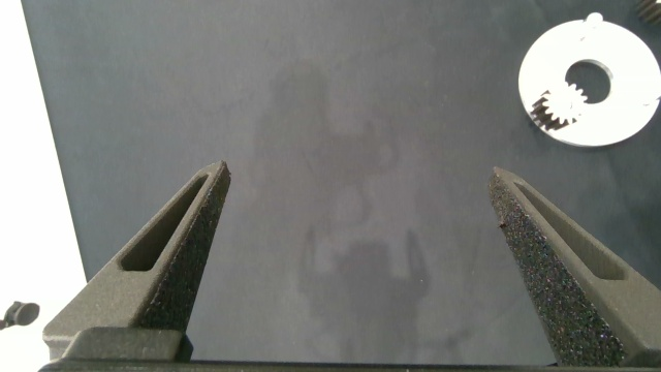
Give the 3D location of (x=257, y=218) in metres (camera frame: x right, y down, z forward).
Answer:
(-0.080, 0.036, 0.370)

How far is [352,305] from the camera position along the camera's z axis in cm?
35.2

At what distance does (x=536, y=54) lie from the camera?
0.364 metres

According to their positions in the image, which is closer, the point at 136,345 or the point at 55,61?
the point at 136,345

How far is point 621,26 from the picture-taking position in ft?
1.201

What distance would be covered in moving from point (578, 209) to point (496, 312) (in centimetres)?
13.9

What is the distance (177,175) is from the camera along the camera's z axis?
0.381 metres

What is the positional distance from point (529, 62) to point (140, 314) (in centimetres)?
42.4

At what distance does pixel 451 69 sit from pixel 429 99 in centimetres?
4.3

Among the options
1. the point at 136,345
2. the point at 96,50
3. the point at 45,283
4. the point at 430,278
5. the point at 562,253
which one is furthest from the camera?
the point at 96,50

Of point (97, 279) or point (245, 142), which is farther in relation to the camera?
point (245, 142)

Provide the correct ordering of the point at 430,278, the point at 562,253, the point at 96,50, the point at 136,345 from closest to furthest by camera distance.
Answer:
1. the point at 136,345
2. the point at 562,253
3. the point at 430,278
4. the point at 96,50

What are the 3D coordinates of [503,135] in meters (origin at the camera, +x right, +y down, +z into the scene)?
(0.188, -0.054, 0.362)

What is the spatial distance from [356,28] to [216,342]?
384 millimetres

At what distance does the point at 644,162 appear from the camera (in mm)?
348

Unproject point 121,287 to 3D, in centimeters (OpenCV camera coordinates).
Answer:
(-4.5, 2.2, 7.1)

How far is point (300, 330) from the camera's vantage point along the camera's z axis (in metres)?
0.352

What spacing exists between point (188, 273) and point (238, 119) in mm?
319

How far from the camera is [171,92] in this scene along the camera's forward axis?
39.4 centimetres

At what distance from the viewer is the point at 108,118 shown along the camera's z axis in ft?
1.298

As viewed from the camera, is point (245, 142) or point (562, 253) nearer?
point (562, 253)

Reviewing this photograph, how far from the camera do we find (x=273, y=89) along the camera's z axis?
38.6 cm

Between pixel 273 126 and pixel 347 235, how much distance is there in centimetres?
14.8
